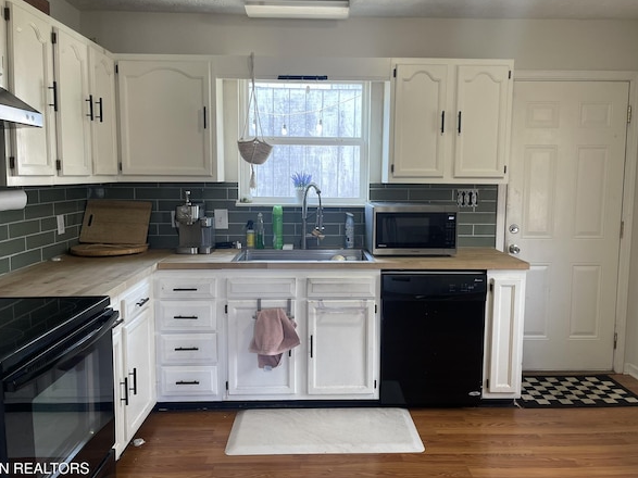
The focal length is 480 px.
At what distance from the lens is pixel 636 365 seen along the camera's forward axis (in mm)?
3334

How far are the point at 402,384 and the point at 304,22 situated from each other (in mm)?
2386

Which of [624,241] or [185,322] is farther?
[624,241]

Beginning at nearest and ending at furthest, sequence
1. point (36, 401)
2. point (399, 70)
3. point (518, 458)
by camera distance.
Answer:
point (36, 401) → point (518, 458) → point (399, 70)

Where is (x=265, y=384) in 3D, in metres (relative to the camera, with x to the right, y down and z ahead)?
(-0.31, 0.85, 2.83)

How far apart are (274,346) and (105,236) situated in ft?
4.46

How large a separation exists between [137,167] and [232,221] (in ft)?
2.29

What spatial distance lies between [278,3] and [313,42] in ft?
1.40

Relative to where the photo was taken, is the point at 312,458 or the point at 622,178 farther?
the point at 622,178

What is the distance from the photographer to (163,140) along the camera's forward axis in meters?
2.96

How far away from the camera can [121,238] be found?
3.14 meters

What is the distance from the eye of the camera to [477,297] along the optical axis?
277 cm

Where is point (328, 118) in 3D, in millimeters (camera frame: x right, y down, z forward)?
(68, -837, 3336)

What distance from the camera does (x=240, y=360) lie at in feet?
9.20

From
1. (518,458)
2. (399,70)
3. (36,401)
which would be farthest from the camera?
(399,70)

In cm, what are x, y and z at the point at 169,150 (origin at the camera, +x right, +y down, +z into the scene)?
(-92, -55, 297)

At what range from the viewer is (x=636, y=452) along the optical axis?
8.02 feet

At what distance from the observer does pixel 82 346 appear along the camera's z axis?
1.68 metres

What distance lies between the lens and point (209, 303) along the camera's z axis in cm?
277

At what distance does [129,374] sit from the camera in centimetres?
234

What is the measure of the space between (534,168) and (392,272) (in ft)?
4.41

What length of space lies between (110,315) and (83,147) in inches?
42.3

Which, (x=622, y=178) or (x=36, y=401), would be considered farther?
(x=622, y=178)
